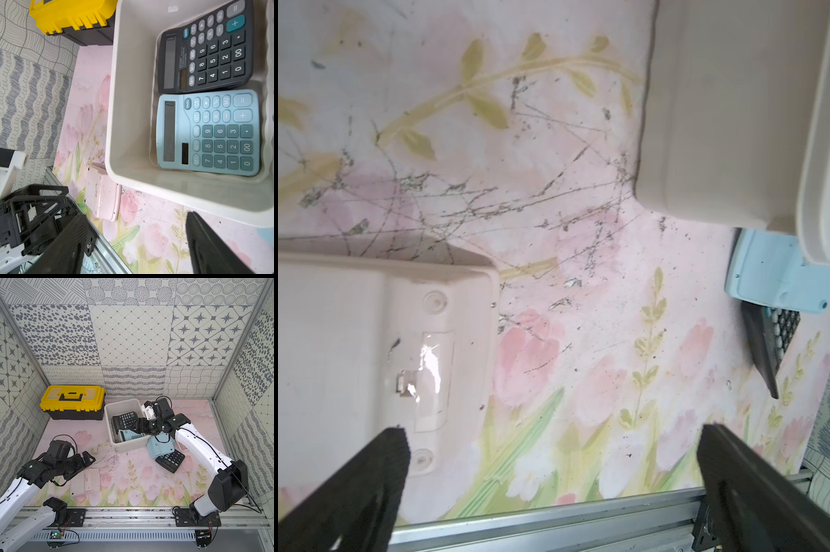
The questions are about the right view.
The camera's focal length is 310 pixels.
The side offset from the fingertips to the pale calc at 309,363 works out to 12.3 cm left.
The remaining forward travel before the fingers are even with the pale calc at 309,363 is 5.7 cm.
